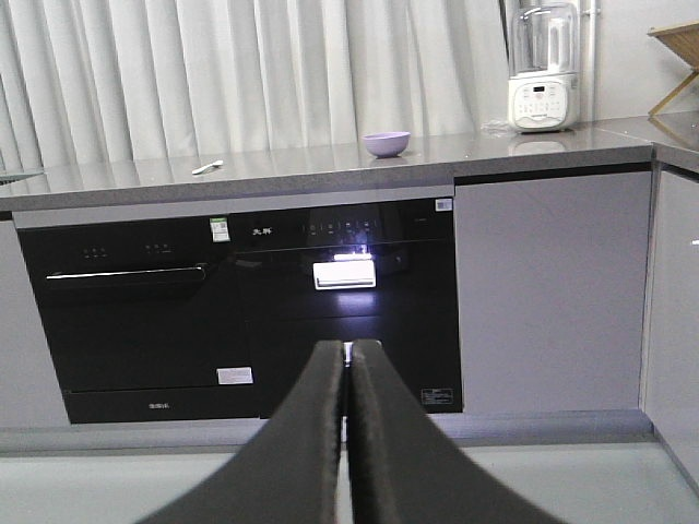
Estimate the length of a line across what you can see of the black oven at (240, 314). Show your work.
Physical size ≈ 114.3 cm
Edge pixels: (44, 325), (455, 304)
Size in the image = √((455 − 44)² + (325 − 304)²) = 412 px
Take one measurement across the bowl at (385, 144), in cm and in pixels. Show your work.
Physical size ≈ 10.7 cm
Edge pixels: (366, 146), (407, 143)
Size in the image = √((407 − 366)² + (146 − 143)²) = 41 px
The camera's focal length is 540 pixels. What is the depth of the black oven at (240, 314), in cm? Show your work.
Depth = focal length × physical size / size in the image = 540 × 114.3 / 412 = 149.8 cm
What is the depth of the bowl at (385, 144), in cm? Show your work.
Depth = focal length × physical size / size in the image = 540 × 10.7 / 41 = 140.9 cm
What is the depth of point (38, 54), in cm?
197.5
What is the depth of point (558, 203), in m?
1.314
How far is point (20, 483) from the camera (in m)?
1.581
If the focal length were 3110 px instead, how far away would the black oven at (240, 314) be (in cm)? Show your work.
Depth = focal length × physical size / size in the image = 3110 × 114.3 / 412 = 862.8 cm
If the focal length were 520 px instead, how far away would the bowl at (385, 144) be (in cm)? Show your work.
Depth = focal length × physical size / size in the image = 520 × 10.7 / 41 = 135.7 cm
